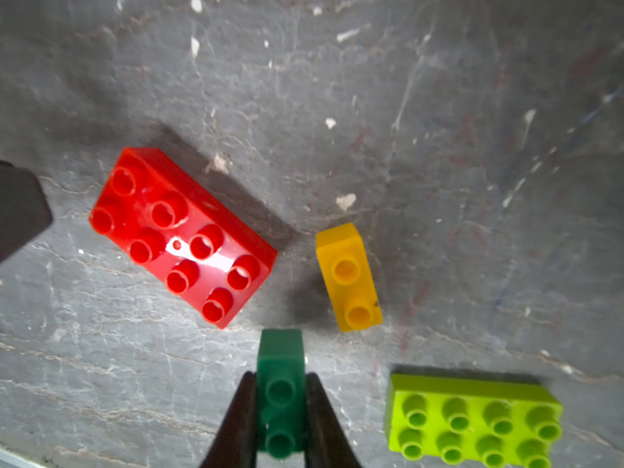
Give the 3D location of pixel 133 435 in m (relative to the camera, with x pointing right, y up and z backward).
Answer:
(-0.102, -0.108, -0.140)

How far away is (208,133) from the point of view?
9.8 cm

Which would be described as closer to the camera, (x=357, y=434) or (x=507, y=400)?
(x=357, y=434)

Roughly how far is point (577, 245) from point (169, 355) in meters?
0.178

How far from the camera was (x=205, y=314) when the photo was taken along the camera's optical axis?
0.312 feet

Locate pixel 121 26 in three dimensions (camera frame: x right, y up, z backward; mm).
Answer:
(-70, 71, -89)

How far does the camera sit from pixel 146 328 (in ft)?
0.399

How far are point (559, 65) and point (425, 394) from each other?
4.74 inches

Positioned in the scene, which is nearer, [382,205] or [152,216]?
[152,216]

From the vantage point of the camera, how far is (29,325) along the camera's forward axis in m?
0.123

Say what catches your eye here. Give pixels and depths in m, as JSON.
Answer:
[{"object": "floor", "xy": [450, 101], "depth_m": 0.095}, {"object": "dark-green brick", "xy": [279, 352], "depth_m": 0.085}, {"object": "lime-green brick", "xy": [470, 417], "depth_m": 0.118}, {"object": "yellow brick", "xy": [348, 275], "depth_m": 0.090}]

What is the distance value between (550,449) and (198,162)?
0.652 feet

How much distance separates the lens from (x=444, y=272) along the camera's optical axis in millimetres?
111

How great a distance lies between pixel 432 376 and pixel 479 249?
5.8 centimetres

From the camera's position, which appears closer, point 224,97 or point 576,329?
point 224,97

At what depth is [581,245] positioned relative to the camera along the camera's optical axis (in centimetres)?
10.8

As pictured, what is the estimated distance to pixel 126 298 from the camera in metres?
0.118

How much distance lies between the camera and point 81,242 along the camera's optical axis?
11.1 centimetres
